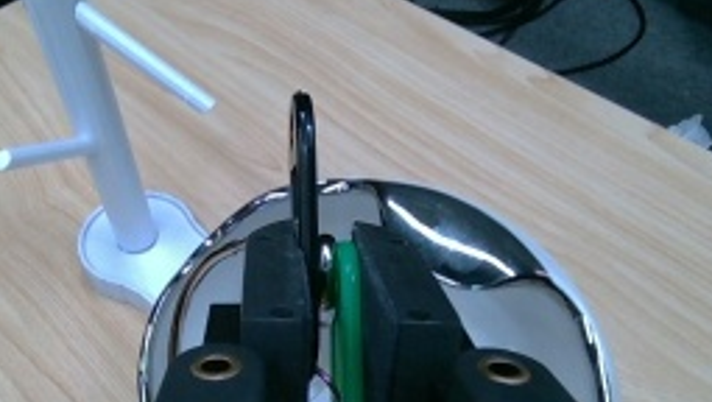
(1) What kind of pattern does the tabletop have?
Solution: It has a light wood grain pattern.
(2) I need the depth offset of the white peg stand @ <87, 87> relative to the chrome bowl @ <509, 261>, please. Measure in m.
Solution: 0.051 metres
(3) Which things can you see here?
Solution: Table, white peg stand, shiny chrome bowl, black gripper fingers, thin green object, black loop, dark cables
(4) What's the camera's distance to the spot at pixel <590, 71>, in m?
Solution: 1.479 metres
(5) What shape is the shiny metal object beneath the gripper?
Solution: It is round with a curved rim.
